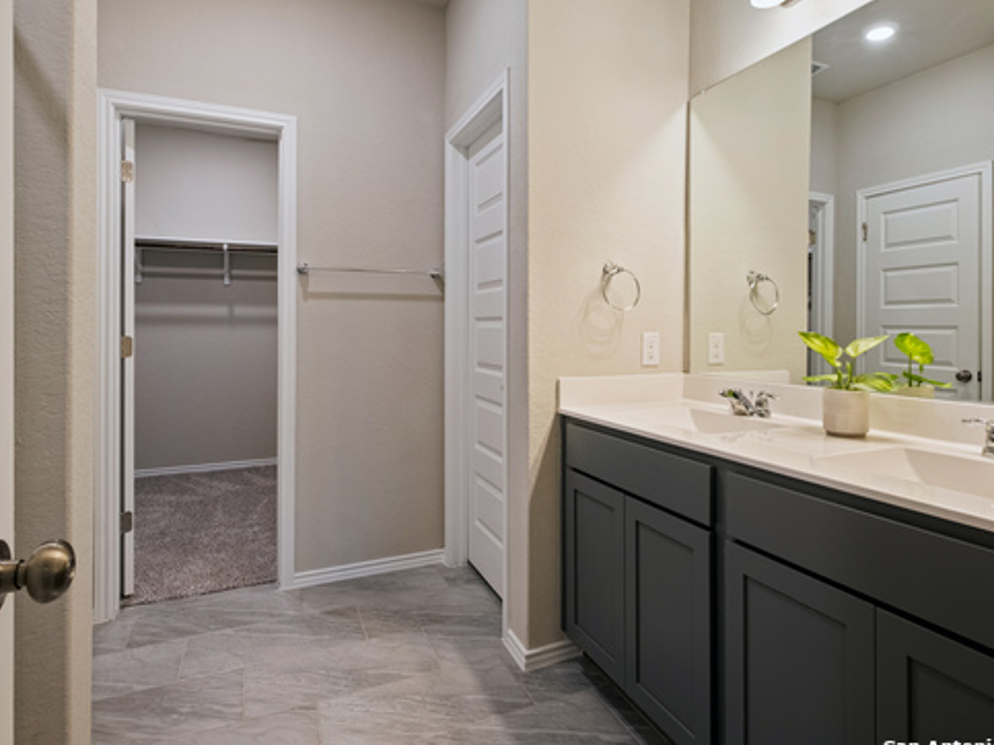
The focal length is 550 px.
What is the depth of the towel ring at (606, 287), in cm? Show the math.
Edges: (618, 264), (619, 311)
True span ≈ 16.8 cm
Span in the image = sqrt((619 - 618)^2 + (311 - 264)^2) = 47 px
Depth = focal length * true span / span in the image = 550 * 16.8 / 47 = 196.6 cm
